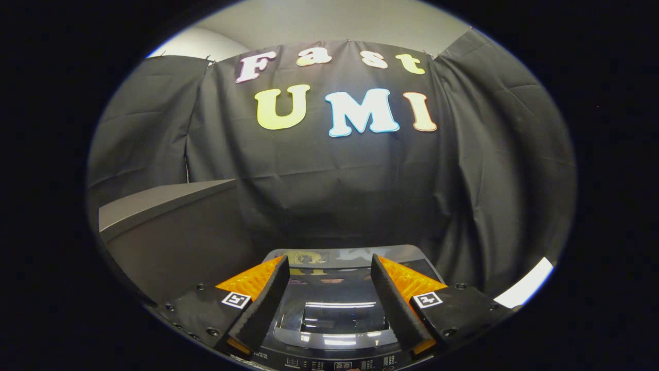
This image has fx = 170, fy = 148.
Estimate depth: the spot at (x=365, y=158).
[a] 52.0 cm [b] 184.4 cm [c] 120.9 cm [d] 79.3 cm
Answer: [d] 79.3 cm
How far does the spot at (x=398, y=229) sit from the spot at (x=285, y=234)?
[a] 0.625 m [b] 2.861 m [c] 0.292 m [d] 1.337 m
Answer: [a] 0.625 m
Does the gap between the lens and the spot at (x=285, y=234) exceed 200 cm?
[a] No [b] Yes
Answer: [a] No
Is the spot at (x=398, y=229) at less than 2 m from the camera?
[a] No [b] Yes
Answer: [b] Yes
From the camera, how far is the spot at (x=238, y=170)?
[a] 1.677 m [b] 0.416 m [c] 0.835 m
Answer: [c] 0.835 m
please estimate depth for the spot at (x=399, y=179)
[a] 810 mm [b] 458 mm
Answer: [a] 810 mm
